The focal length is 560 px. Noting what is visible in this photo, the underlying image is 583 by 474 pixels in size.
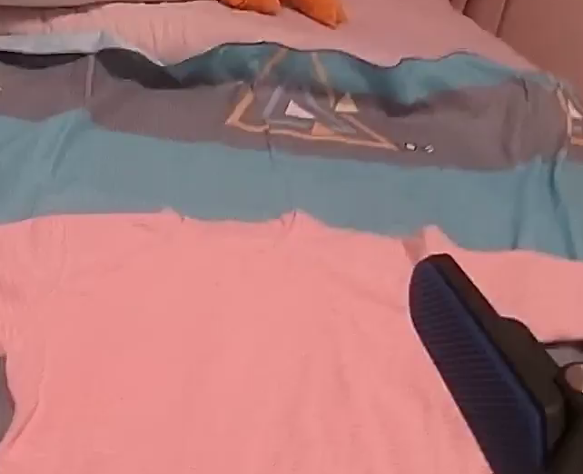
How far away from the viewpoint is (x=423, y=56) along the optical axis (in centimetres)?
87.5

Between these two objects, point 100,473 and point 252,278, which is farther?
point 252,278

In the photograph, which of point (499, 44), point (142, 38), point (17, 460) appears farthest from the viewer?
point (499, 44)

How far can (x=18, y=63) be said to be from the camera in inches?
24.61

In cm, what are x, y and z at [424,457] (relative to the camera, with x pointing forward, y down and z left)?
(37.6, 16.2, -10.0)

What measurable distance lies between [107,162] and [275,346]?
264mm

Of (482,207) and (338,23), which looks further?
(338,23)

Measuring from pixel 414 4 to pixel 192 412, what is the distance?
3.622 ft

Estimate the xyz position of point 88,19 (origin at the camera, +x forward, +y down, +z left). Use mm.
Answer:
(665, -286, 269)

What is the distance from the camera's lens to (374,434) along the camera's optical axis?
0.38 metres

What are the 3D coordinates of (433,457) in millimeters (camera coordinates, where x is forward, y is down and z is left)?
(378, 164, -107)

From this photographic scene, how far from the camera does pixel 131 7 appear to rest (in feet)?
2.30

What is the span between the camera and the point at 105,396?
1.121ft

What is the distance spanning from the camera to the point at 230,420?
36.1 centimetres

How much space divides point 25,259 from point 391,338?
11.84 inches

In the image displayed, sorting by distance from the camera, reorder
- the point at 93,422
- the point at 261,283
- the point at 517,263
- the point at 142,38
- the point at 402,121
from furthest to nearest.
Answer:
the point at 402,121, the point at 142,38, the point at 517,263, the point at 261,283, the point at 93,422

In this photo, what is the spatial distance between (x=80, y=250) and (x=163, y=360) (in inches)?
4.91

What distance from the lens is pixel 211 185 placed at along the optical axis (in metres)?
0.57

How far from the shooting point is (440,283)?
0.357ft

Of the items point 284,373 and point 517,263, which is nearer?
point 284,373

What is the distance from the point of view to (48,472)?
0.943ft

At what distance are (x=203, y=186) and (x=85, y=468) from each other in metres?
0.33

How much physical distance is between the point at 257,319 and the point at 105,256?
13.3 centimetres
